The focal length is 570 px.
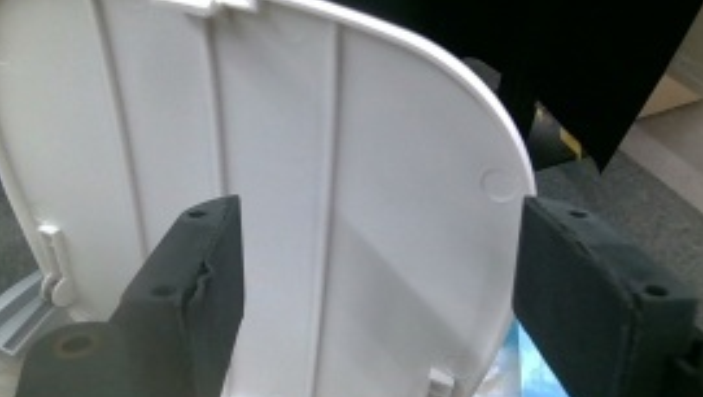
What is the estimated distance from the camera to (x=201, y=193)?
162mm

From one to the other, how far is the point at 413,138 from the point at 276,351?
93mm

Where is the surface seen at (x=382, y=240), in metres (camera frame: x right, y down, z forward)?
(0.008, 0.011, 0.144)

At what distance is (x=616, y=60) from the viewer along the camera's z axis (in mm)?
1256

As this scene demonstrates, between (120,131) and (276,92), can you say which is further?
(120,131)

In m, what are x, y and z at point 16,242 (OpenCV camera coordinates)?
(-0.847, 0.112, 1.390)

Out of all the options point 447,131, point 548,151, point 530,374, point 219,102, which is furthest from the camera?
point 548,151

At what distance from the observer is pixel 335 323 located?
16.6 cm

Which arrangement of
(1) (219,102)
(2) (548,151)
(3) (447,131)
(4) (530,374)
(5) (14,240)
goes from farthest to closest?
(2) (548,151)
(5) (14,240)
(4) (530,374)
(1) (219,102)
(3) (447,131)

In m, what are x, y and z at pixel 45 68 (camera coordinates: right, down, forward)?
(-0.087, -0.037, 0.158)

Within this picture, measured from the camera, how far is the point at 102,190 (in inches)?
6.96

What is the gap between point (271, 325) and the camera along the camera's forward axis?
0.178 metres

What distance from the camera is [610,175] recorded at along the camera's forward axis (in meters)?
1.597

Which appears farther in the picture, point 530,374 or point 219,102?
point 530,374

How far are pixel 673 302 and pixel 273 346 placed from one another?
135 mm

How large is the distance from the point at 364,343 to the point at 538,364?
5.8 cm

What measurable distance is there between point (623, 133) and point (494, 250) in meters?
1.330

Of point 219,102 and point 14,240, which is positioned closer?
point 219,102

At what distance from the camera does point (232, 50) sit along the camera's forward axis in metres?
0.134

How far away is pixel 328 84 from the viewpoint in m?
0.129

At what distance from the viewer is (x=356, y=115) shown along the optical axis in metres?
0.130

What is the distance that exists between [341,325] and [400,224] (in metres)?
0.043
